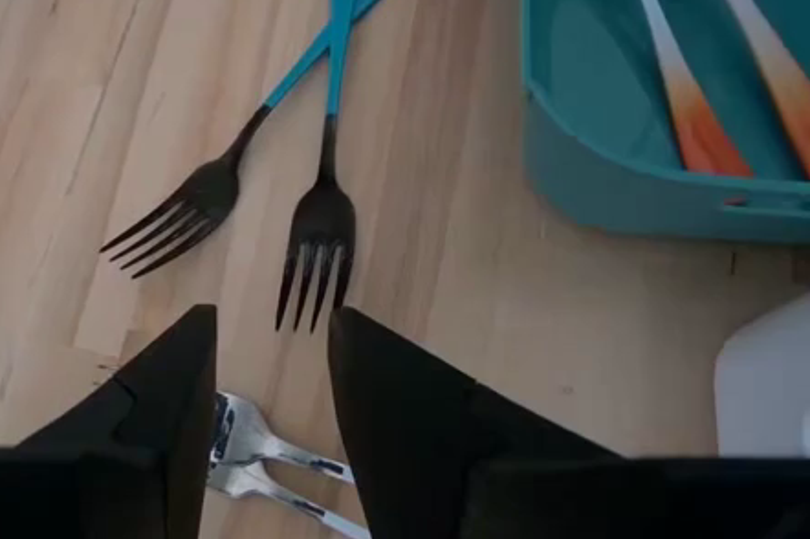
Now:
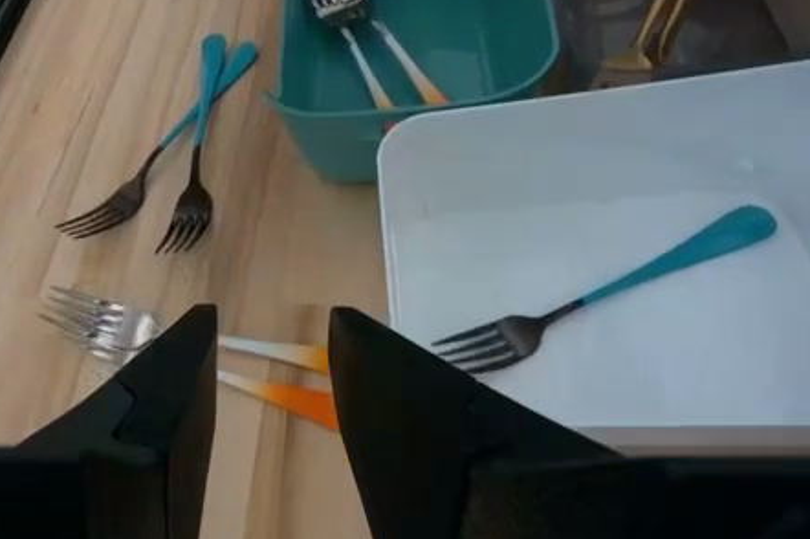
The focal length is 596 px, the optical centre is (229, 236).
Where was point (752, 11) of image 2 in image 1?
out of view
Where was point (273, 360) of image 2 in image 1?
hidden
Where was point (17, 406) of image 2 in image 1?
hidden
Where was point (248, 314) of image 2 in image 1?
hidden
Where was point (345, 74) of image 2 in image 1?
[597, 0]
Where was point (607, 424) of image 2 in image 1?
out of view
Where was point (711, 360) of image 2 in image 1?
out of view
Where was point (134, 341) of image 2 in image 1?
[236, 453]
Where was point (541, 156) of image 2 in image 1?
out of view
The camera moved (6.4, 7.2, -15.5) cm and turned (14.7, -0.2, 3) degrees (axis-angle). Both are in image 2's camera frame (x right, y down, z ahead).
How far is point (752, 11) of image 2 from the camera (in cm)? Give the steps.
Match in image 1: out of view, so can't triangulate
Estimated depth ≈ 34.5 cm
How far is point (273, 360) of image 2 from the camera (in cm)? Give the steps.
Match in image 1: hidden, so can't triangulate
Estimated depth ≈ 32.2 cm
